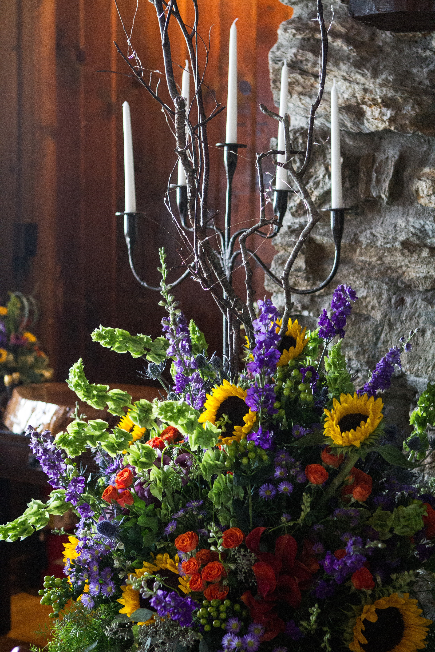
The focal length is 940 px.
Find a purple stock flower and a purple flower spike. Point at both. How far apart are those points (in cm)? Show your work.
Purple stock flower: at (265, 340), depth ≈ 148.2 cm
Purple flower spike: at (337, 313), depth ≈ 165.9 cm
Difference across the image ≈ 14.4 cm
Depth difference = 165.9 - 148.2 = 17.7 cm
Distance = sqrt(difference across the image^2 + depth difference^2) = sqrt(14.4^2 + 17.7^2) = 22.8 cm
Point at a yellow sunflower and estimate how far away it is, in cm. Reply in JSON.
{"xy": [150, 568], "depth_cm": 154.7}
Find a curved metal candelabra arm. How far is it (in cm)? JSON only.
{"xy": [337, 244], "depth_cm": 195.3}
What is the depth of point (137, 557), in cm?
158.5
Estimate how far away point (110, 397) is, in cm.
159.5
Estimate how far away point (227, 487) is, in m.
1.540
